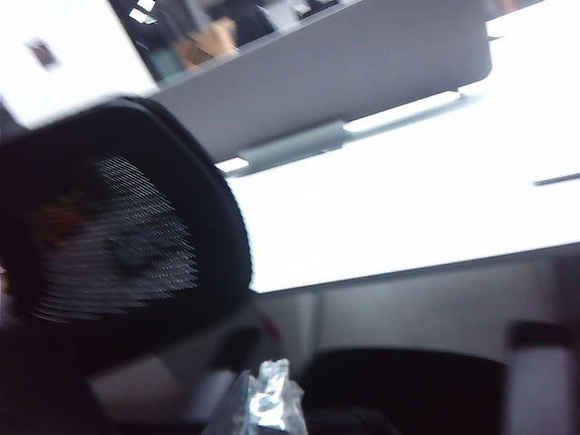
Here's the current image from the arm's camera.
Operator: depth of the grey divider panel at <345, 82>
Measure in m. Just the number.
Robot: 1.2
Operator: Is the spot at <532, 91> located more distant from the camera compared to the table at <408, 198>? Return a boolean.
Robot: True
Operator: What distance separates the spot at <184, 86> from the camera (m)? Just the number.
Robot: 1.3
